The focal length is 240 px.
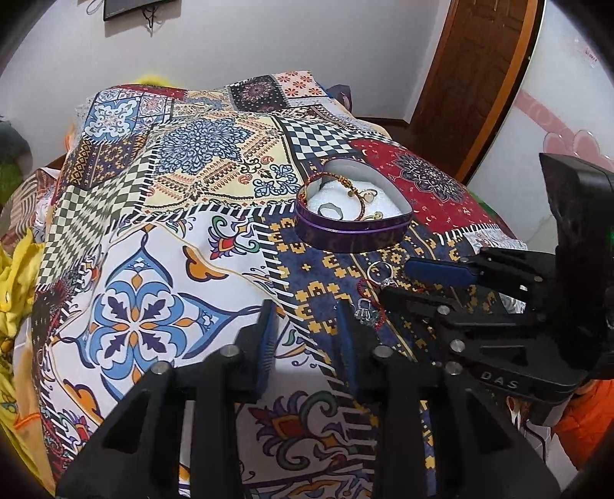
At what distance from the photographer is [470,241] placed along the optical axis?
200 millimetres

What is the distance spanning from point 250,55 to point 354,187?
4.312ft

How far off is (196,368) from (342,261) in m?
0.140

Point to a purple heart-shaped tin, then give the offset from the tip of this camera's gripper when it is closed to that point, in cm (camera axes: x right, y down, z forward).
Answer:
(351, 234), offset (3.4, -4.5, 4.6)

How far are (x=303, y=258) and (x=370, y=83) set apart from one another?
6.041ft

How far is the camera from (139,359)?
0.087m

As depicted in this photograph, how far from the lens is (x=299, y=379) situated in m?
0.105

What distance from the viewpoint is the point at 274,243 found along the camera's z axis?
0.193m

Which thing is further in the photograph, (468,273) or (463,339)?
(468,273)

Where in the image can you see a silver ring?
[378,270]

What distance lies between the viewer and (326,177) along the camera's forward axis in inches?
8.34

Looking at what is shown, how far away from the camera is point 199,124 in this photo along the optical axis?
0.273 metres

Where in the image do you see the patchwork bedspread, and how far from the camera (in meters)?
[191, 161], 0.229 meters

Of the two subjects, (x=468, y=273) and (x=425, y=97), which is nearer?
(x=468, y=273)

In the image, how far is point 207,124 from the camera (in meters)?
0.272

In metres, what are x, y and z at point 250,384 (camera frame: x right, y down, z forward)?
(-0.018, 0.044, 0.066)

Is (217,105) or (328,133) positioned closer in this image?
(328,133)

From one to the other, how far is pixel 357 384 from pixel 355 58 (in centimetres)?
179.4

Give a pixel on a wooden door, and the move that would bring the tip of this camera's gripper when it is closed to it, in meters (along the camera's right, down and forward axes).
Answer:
[472,77], offset (1.213, -1.289, 0.935)

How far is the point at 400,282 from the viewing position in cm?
17.8

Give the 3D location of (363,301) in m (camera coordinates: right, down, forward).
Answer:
(0.040, 0.039, 0.166)
